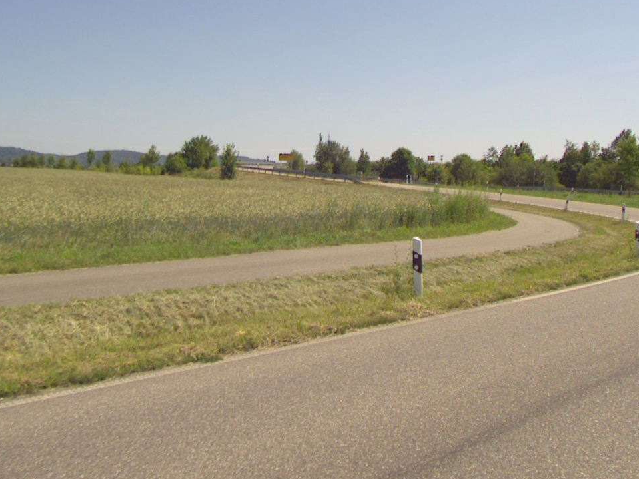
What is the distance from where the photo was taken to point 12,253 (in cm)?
1194

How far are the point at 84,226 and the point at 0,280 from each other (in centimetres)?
455

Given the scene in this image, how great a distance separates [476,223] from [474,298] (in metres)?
17.0

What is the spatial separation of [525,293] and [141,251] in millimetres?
7528

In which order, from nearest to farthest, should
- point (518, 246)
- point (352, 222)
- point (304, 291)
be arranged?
point (304, 291)
point (518, 246)
point (352, 222)

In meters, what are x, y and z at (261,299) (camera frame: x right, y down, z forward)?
(-0.88, 0.85, 9.90)

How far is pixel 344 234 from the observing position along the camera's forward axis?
18.2 meters

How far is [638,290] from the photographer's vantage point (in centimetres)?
1100

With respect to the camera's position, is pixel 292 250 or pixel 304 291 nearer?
pixel 304 291

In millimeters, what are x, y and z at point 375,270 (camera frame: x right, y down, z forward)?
(1029, 540, 12524)

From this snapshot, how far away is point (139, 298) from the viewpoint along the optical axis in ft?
29.5

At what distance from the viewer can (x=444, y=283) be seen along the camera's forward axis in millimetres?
12876

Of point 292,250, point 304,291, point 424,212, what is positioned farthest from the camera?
point 424,212

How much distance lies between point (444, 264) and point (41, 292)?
804 cm

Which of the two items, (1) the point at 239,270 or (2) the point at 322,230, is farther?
(2) the point at 322,230

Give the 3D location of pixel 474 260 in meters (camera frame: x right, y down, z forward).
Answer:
(3.43, 0.43, 15.06)

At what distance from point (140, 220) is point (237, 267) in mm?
4517

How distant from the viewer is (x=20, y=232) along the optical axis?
1384 centimetres

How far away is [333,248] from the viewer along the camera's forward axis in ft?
53.7

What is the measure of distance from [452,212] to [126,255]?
49.7 ft

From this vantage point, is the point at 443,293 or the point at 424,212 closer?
the point at 443,293

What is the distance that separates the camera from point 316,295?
10654 millimetres

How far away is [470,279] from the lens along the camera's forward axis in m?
13.6
